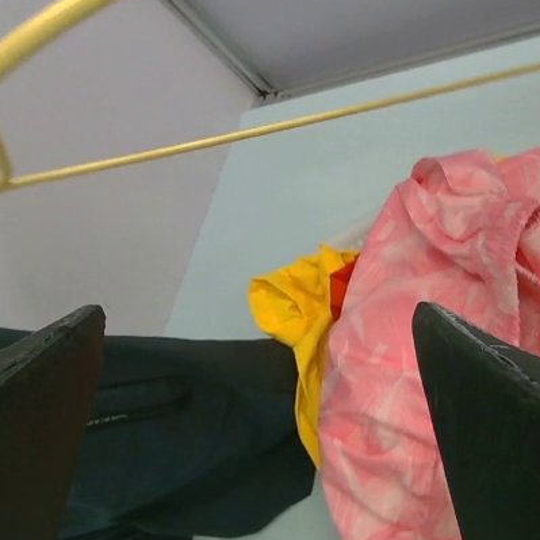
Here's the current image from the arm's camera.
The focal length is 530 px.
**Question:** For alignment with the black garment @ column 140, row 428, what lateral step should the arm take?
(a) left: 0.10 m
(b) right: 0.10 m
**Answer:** a

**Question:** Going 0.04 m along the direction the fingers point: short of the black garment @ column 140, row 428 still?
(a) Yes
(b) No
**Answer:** a

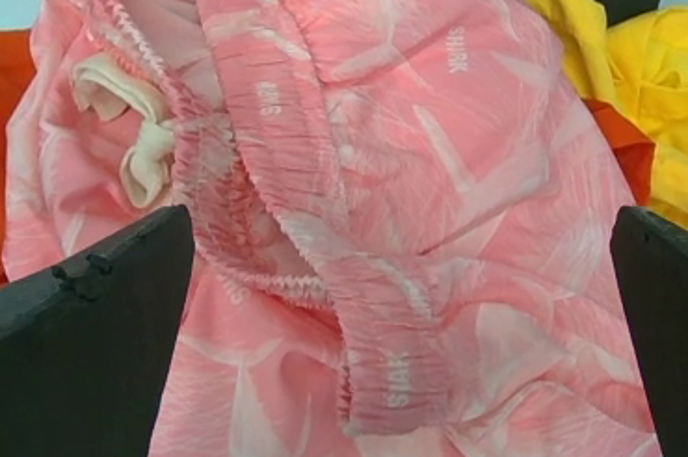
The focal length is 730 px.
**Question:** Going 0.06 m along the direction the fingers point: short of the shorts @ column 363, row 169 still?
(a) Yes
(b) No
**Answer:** a

